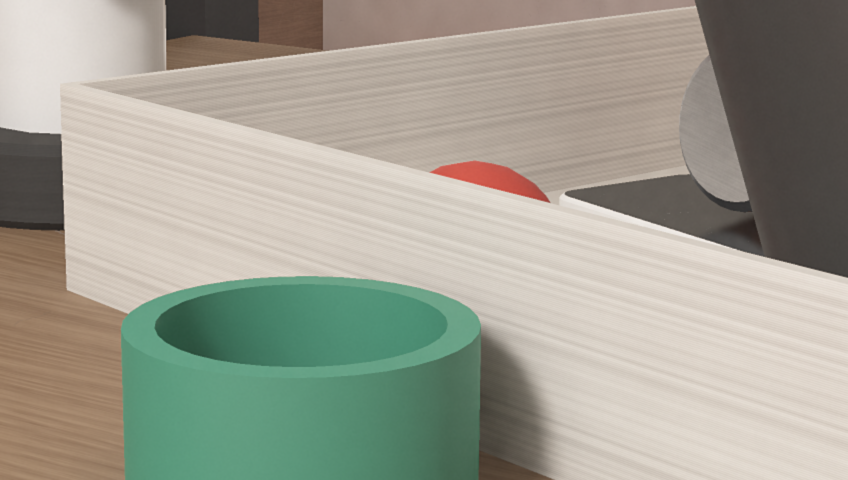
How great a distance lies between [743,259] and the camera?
50.3 centimetres

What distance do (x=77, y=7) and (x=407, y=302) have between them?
1.050ft

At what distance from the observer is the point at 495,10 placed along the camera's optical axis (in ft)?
12.417

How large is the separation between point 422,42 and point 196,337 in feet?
0.961

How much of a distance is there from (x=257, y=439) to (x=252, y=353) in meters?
0.081

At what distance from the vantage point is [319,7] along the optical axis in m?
4.074

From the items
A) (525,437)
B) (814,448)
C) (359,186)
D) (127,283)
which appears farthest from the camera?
(127,283)

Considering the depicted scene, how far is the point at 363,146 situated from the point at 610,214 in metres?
0.102

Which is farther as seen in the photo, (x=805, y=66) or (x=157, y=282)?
(x=157, y=282)

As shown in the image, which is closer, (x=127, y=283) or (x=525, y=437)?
(x=525, y=437)

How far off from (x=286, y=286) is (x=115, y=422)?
7.3 centimetres

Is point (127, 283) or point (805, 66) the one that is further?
point (127, 283)

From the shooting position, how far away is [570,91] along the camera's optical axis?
2.932ft

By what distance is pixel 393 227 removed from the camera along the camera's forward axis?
603mm

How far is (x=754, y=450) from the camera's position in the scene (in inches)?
20.08

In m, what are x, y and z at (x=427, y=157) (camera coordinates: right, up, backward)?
(0.001, 0.034, -0.846)

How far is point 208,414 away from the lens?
50.3 cm

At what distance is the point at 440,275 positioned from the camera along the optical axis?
59.0 cm

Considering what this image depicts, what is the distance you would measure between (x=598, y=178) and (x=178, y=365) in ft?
1.432

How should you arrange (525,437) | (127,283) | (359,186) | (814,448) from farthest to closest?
1. (127,283)
2. (359,186)
3. (525,437)
4. (814,448)

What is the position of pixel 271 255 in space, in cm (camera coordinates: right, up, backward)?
(-4.8, -0.5, -65.0)

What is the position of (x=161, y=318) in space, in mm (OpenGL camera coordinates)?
(-69, -21, -548)

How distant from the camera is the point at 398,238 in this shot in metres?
0.602
